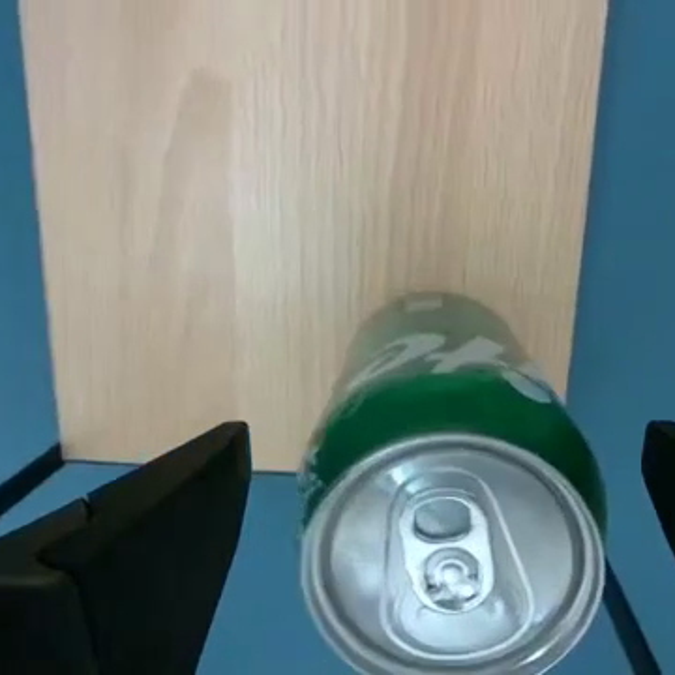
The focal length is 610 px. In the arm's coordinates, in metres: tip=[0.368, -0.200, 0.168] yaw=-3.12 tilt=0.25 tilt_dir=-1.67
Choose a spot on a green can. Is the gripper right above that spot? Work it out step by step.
Green can: at (454, 497)
Going straight down, the gripper lands at: (447, 445)
Offset right in the image ≈ 0.000 m
Offset up in the image ≈ -0.004 m
Image right, in the arm's axes = (cos(yaw), sin(yaw)) = (cos(-3.12), sin(-3.12)) = (-1.000, -0.022)
Image up, in the arm's axes = (-sin(yaw), cos(yaw)) = (0.022, -1.000)
Move = offset right × image right + offset up × image up = 0.000 × (-1.000, -0.022) + (-0.004) × (0.022, -1.000) = (0.000, 0.004) m
Goal = tip + move = (0.368, -0.200) + (0.000, 0.004) = (0.368, -0.196) m
Length of the move = √(0.000² + 0.004²) = 0.004 m
Lined up (within 0.02 m)? 0.004 < 0.02, so yes
